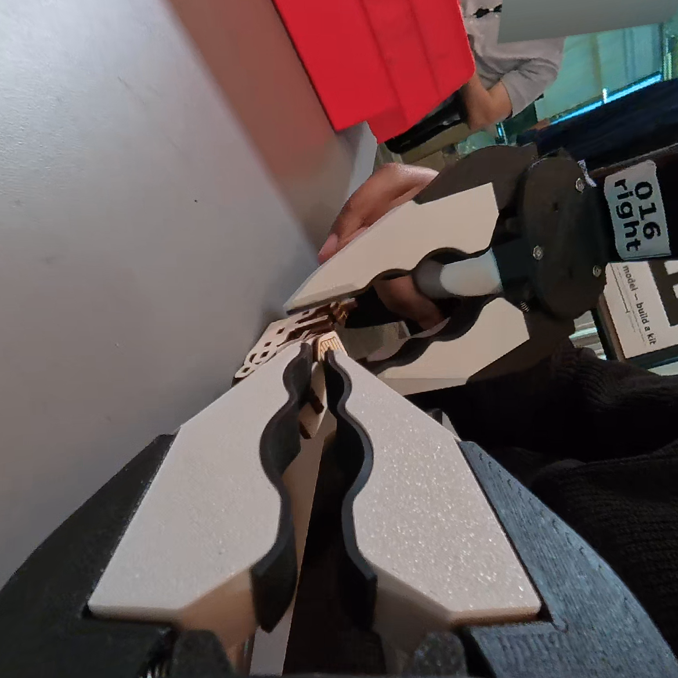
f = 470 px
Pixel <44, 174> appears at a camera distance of 12.9 cm.
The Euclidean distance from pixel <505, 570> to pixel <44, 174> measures 14.3 cm.
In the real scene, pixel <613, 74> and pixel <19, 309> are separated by 649.6 cm, point to point.
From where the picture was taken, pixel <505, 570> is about 6.7 cm away.
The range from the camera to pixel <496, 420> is 40.2 cm.
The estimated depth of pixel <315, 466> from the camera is 20.8 cm.
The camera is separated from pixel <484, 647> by 5.6 cm.
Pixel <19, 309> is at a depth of 11.0 cm.
